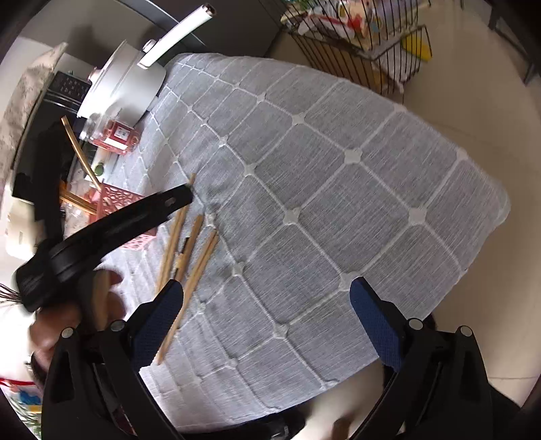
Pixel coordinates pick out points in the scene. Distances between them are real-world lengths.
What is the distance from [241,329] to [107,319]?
0.123 metres

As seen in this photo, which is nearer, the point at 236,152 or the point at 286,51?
the point at 236,152

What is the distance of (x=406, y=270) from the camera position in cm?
12.1

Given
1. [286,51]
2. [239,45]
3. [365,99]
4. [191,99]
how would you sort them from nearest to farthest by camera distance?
[365,99], [191,99], [239,45], [286,51]

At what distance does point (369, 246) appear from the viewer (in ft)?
0.458

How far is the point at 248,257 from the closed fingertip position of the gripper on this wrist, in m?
0.067

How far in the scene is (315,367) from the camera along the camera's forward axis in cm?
14.0

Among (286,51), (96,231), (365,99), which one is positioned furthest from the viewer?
(286,51)

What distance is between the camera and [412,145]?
13.0cm

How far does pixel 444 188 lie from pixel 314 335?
0.155m

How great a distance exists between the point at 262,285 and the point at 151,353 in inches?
4.82

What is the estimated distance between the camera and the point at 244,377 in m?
0.169

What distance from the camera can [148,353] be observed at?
0.207 ft

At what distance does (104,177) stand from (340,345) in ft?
2.091

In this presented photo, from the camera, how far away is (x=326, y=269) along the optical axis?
15.3cm

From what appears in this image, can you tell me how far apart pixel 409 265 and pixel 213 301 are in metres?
0.188

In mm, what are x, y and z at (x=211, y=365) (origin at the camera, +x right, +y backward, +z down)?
(-63, -192, 162)

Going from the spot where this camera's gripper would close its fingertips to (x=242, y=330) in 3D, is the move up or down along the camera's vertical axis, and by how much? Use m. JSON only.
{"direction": "down", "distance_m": 0.067}

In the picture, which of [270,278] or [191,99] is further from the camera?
[191,99]

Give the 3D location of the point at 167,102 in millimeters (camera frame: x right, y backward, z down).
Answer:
(-218, -361, -263)

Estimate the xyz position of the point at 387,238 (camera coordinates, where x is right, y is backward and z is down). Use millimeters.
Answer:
(87, -133, 11)

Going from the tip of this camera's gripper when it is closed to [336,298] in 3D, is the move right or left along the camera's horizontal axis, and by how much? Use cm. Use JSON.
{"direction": "right", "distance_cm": 5.1}

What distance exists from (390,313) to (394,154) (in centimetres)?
12.4

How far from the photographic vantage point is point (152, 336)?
70mm

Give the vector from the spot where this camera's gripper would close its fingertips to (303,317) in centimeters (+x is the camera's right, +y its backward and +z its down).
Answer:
(2.8, -2.6, 3.9)

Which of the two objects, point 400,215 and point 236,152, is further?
point 236,152

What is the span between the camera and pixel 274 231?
7.18 inches
